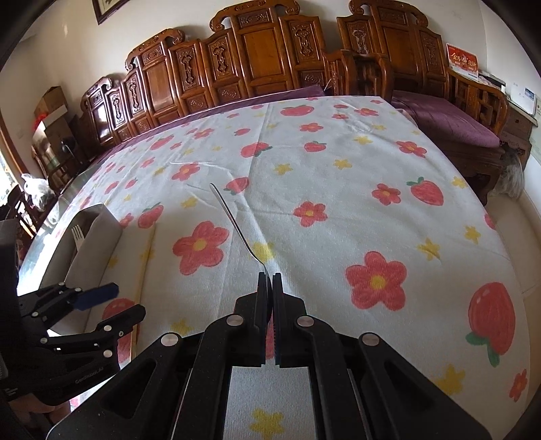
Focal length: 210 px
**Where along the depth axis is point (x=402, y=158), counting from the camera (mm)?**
249

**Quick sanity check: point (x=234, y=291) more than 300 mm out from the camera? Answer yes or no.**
No.

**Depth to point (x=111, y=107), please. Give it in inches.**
43.0

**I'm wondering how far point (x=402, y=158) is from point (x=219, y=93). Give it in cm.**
116.0

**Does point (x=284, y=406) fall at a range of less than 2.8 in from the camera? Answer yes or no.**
No.

